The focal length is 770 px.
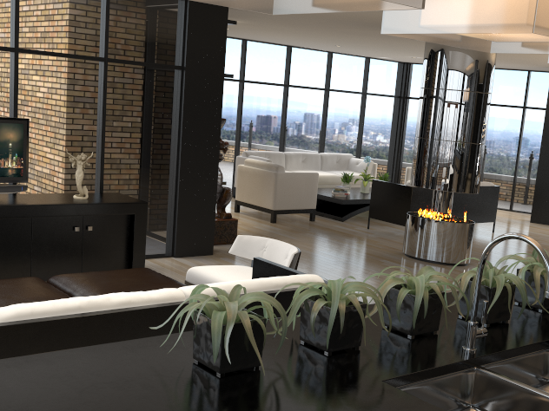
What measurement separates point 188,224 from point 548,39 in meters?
6.43

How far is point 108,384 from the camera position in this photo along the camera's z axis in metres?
1.97

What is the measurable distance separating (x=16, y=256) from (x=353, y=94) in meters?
9.53

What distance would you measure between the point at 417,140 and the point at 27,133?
4592 mm

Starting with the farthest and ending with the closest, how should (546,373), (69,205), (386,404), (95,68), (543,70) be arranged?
(543,70) > (95,68) > (69,205) > (546,373) > (386,404)

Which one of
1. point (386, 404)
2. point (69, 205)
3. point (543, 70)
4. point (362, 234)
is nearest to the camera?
point (386, 404)

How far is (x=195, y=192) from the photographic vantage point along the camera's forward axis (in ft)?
27.7

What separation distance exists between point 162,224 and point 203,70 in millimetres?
1699

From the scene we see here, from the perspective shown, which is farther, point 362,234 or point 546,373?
point 362,234

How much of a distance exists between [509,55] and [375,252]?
4.06 m

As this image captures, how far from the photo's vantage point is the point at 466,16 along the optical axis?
2.09 metres

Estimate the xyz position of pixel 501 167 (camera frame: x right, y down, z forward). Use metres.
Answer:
(4.49, -0.75, 14.98)

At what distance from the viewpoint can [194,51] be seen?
8169 mm

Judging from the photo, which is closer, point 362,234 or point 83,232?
point 83,232

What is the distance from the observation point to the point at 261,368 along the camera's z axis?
7.10ft

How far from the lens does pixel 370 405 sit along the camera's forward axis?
1.94m

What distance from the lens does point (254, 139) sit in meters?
13.8

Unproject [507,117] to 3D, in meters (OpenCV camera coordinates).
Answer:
(4.56, -1.72, 14.84)

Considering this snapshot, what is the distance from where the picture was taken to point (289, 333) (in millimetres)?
2503

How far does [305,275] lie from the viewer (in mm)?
4555

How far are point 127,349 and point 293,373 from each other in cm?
50

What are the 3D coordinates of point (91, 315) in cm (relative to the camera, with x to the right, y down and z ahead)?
(-85, 52, 363)
